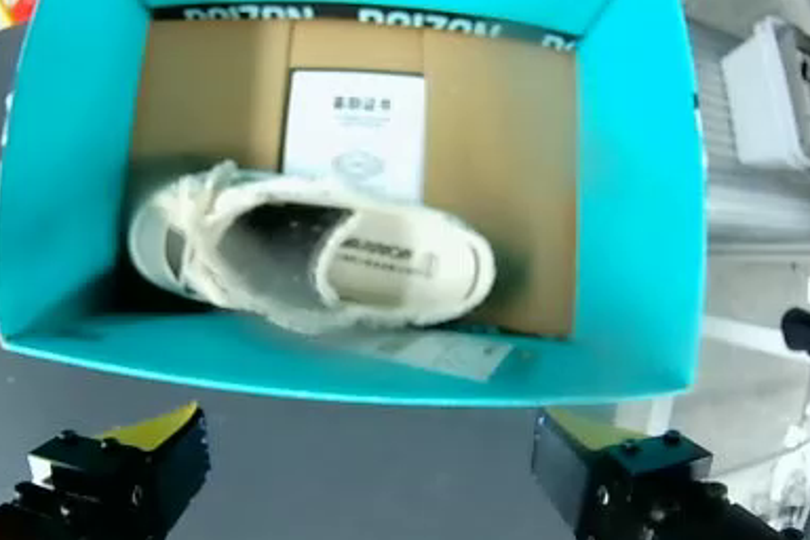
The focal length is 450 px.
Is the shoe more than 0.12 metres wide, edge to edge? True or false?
false
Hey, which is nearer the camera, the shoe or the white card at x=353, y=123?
the shoe
